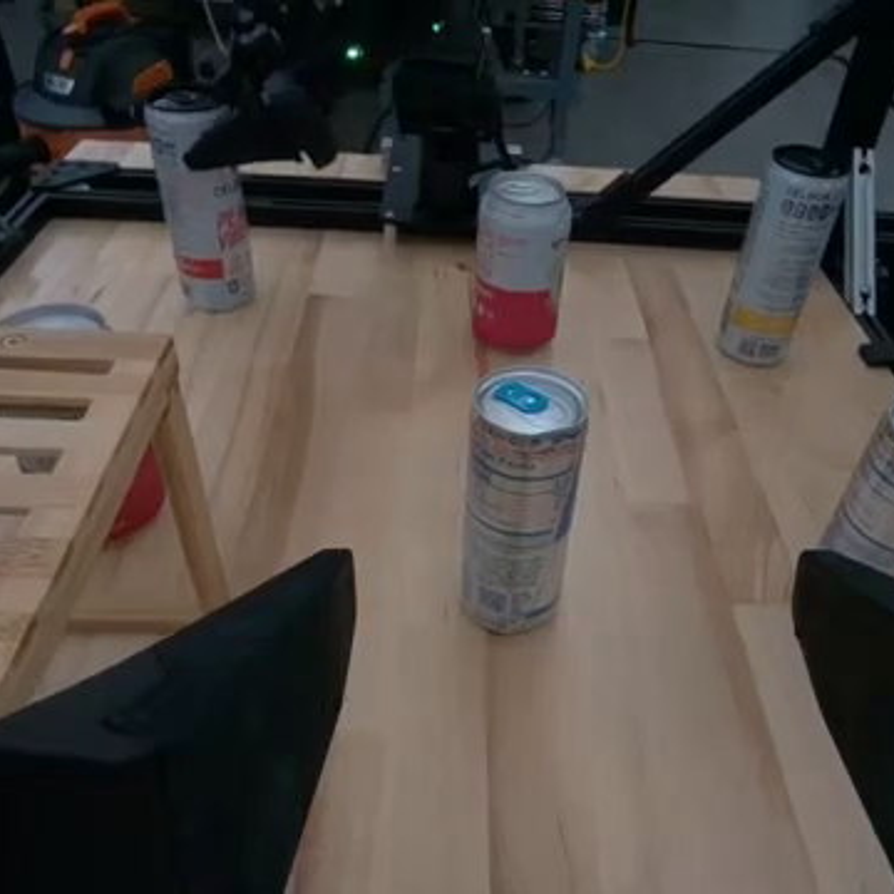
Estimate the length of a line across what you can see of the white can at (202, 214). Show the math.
True span ≈ 15.9 cm
Opposite edges: (181, 91), (220, 311)
Span in the image = √((220 - 181)² + (311 - 91)²) = 223 px
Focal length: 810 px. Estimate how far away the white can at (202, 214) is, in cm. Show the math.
Depth = focal length · true span / span in the image = 810 · 15.9 / 223 = 57.8 cm
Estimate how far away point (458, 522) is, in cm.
48.6
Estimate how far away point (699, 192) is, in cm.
88.9
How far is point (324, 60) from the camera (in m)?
0.536
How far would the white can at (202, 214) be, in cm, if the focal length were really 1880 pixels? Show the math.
Depth = focal length · true span / span in the image = 1880 · 15.9 / 223 = 134.0 cm
